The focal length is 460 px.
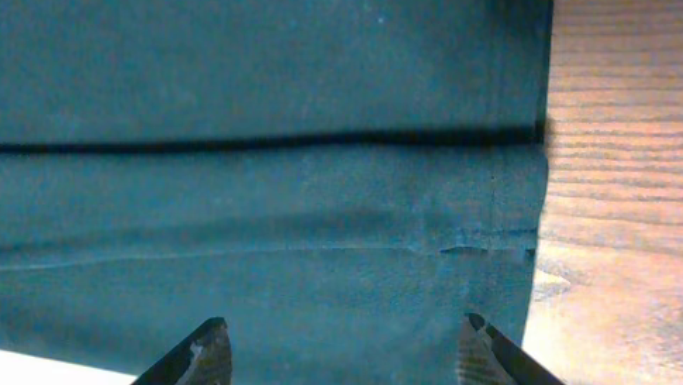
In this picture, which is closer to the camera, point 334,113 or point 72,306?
point 334,113

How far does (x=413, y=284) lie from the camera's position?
0.703 ft

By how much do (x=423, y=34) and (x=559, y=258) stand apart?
112mm

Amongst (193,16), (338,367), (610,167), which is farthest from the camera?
(338,367)

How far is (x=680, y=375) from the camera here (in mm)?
198

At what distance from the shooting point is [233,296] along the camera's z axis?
0.779 feet

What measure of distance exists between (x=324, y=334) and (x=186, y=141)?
0.385ft

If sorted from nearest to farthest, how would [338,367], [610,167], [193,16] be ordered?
1. [610,167]
2. [193,16]
3. [338,367]

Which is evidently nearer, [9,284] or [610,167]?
[610,167]

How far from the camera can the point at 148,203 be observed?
230mm

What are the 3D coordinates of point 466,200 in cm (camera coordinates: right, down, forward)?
(5.4, 0.4, 19.7)

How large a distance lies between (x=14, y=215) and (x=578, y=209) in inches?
11.24

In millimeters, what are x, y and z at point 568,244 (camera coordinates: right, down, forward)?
(97, 22, 195)

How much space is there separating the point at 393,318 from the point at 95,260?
16.3 centimetres

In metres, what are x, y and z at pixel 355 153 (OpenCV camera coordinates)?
(0.006, -0.017, 0.202)

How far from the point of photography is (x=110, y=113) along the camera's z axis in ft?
0.740

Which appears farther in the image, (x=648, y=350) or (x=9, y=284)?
(x=9, y=284)

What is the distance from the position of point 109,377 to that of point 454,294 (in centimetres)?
20.8

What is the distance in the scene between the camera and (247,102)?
0.209m

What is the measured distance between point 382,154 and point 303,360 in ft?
0.382

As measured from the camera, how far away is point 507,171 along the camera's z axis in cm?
19.0

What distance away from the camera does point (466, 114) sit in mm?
190

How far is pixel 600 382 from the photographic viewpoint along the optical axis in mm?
207
